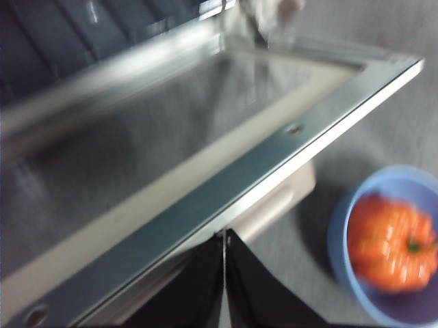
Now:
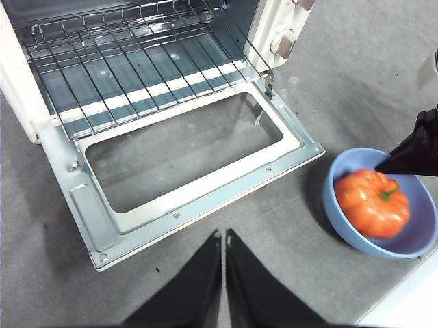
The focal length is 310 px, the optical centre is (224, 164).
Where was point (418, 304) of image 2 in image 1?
out of view
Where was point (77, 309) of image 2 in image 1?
out of view
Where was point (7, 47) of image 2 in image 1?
out of view
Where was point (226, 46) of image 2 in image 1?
out of view
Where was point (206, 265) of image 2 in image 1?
on the gripper
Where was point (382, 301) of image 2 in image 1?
out of view
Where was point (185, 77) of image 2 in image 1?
[128, 60]
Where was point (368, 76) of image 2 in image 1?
[397, 20]
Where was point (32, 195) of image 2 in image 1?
out of view
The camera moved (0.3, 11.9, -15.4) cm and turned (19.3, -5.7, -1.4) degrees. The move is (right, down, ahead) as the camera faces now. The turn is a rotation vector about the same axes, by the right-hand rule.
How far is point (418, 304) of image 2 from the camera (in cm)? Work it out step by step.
In image 1: out of view, so can't triangulate
Depth: about 36.3 cm
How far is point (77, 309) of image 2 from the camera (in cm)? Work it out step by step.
In image 1: out of view, so can't triangulate
Depth: about 29.1 cm
